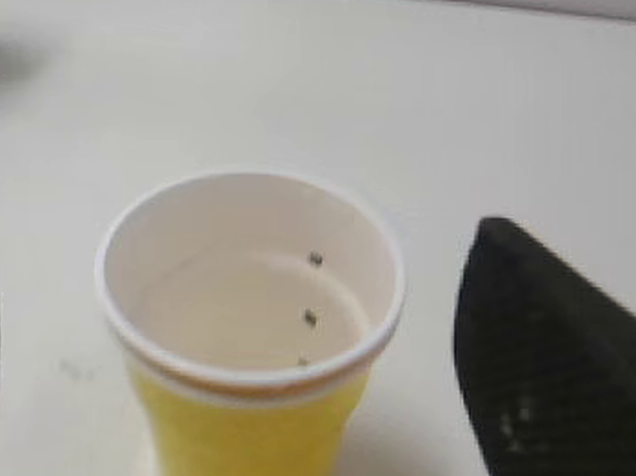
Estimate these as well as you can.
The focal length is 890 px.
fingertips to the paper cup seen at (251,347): 12 centimetres
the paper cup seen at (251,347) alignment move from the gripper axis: right 1 centimetre and down 8 centimetres
